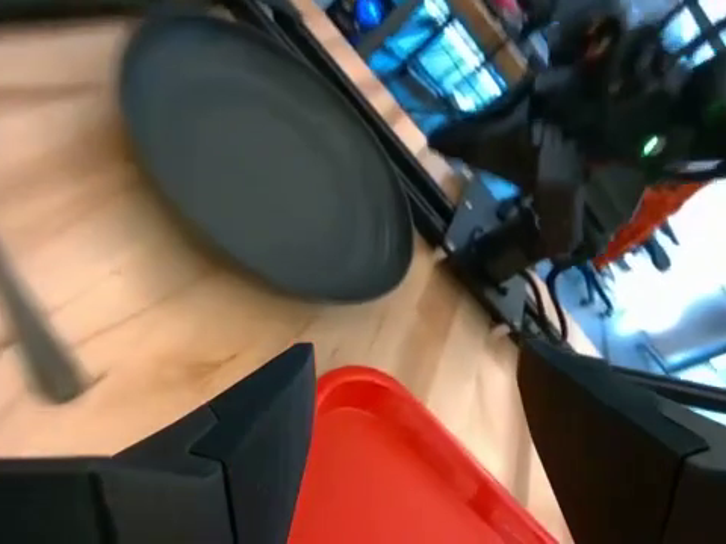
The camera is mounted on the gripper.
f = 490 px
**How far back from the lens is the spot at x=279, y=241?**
14 inches.

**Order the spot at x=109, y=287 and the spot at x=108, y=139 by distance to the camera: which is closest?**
The spot at x=109, y=287.

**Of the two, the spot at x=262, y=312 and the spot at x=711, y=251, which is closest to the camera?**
The spot at x=262, y=312.

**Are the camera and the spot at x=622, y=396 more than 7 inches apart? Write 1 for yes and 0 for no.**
0

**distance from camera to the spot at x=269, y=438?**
3 inches.

